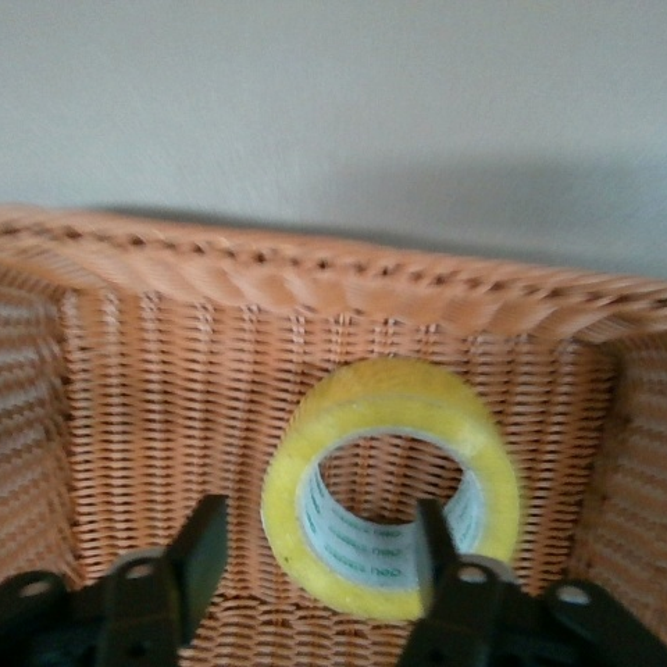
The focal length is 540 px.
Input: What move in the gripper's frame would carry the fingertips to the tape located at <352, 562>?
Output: Right by 0.009 metres; down by 0.047 metres; forward by 0.079 metres
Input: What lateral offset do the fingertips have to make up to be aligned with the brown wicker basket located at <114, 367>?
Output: Left by 0.111 metres
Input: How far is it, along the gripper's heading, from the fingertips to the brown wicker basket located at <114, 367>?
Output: 0.111 metres
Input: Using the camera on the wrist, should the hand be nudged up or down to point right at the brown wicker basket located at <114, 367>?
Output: Up
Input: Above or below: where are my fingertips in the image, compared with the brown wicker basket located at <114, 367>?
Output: Below
